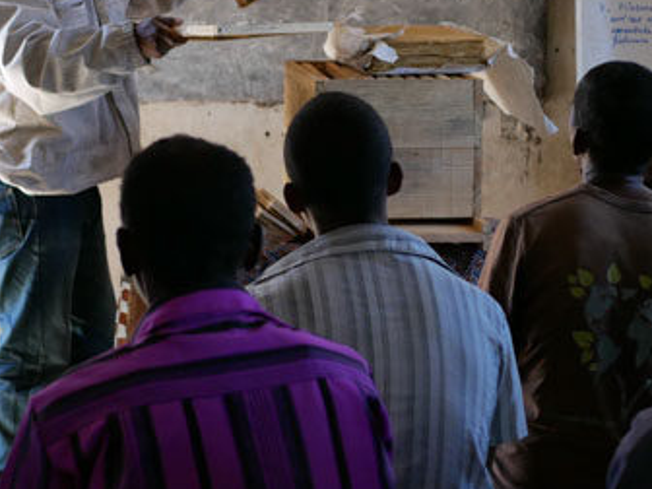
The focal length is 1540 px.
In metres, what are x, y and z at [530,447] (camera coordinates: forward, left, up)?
(2.49, -0.33, -0.32)

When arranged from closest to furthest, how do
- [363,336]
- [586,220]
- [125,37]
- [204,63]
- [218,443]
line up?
[218,443], [363,336], [586,220], [125,37], [204,63]

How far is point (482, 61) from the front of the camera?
336 centimetres

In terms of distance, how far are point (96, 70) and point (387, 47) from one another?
624mm

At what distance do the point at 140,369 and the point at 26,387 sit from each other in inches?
83.4

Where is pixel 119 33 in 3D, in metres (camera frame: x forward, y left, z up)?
(3.21, 0.44, 0.44)

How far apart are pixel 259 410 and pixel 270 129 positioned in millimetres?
3370

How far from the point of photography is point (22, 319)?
139 inches

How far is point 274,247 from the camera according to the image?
3.26m

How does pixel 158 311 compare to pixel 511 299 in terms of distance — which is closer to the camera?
pixel 158 311

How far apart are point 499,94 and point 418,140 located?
0.76ft

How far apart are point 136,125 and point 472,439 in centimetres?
185

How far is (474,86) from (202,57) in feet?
5.47

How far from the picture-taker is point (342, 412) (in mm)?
1554

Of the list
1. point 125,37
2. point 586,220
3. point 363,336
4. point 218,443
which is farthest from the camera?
point 125,37

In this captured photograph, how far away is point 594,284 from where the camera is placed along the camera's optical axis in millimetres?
2465

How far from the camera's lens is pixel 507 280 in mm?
2534

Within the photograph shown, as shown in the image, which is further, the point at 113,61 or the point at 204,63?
the point at 204,63

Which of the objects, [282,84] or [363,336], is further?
[282,84]

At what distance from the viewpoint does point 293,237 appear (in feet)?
10.8

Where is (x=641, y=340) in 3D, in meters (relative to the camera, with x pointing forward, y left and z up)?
(2.46, -0.50, -0.15)

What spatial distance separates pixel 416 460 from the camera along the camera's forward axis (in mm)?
1971

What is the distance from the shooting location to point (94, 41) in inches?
127
